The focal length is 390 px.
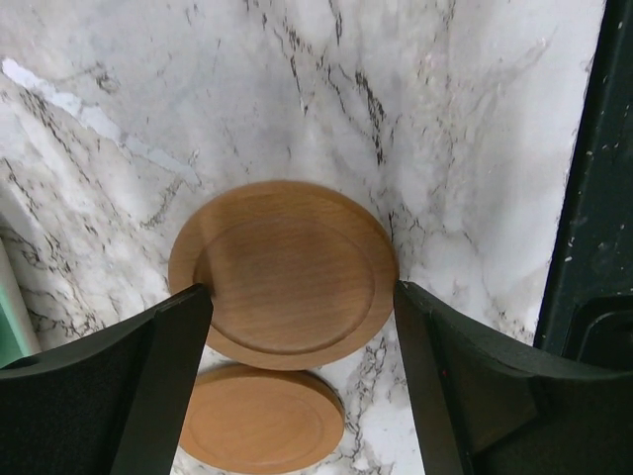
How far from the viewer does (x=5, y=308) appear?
135 mm

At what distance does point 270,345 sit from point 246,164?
0.078 metres

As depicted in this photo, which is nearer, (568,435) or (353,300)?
(568,435)

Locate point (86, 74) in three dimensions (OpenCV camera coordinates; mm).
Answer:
(-70, -50, 114)

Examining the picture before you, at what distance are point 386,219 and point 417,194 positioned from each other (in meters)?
0.014

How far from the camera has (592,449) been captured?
4.9cm

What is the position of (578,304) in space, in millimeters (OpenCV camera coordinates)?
(115, 27, 171)

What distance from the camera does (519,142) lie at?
0.129 metres

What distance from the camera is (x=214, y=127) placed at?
12.3 centimetres

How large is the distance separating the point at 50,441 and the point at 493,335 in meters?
0.089

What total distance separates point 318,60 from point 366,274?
0.076 metres

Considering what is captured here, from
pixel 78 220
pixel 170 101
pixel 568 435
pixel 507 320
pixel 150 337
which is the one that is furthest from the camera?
pixel 507 320

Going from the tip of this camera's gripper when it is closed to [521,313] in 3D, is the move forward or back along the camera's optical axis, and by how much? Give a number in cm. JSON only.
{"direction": "forward", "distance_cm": 2.1}

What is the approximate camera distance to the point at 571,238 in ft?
0.496

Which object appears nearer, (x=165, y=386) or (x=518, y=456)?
(x=518, y=456)

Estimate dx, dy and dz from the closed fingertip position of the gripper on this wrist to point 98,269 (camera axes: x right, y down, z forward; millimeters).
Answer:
(-80, -8, 3)

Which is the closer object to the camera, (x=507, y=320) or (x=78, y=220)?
(x=78, y=220)

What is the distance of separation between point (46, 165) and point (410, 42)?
0.124 m

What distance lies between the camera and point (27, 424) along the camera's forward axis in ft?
0.183

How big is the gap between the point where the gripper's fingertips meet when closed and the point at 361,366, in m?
0.062

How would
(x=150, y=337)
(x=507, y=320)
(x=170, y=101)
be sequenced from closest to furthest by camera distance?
(x=150, y=337), (x=170, y=101), (x=507, y=320)

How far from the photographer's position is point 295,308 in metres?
0.155

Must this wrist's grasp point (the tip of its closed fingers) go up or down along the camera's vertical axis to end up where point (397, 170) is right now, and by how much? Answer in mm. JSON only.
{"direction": "up", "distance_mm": 43}

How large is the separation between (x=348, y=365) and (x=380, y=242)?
0.243 feet

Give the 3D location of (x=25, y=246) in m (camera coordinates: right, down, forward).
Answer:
(-0.112, 0.002, 0.145)

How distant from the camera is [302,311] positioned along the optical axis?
15.5 centimetres

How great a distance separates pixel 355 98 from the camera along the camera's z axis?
12.0 cm
